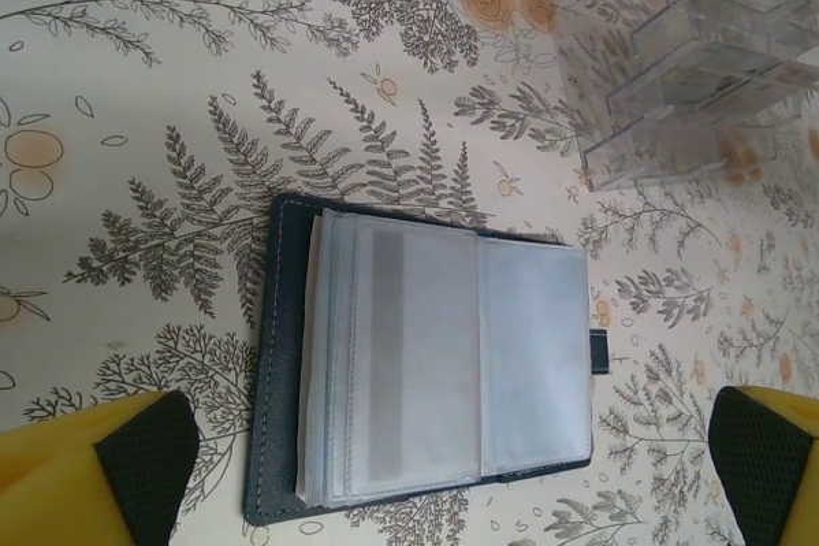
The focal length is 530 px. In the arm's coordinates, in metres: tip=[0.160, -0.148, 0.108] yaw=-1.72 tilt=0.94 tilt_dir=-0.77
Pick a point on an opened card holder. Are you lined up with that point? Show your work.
Opened card holder: at (279, 341)
Where the gripper would land if lowered vertically: (262, 393)
Error right in the image ≈ 0.004 m
Error up in the image ≈ 0.017 m
Image right, in the arm's axes = (cos(yaw), sin(yaw)) = (cos(-1.72), sin(-1.72)) = (-0.149, -0.989)
Image up, in the arm's axes = (-sin(yaw), cos(yaw)) = (0.989, -0.149)
Move = error right * image right + error up * image up = 0.004 * (-0.149, -0.989) + 0.017 * (0.989, -0.149) = (0.016, -0.006) m
New position = tip + move = (0.160, -0.148) + (0.016, -0.006) = (0.176, -0.154) m
Length of the move = sqrt(0.016^2 + (-0.006)^2) = 0.017 m
Lined up (within 0.02 m)? 0.017 < 0.02, so yes
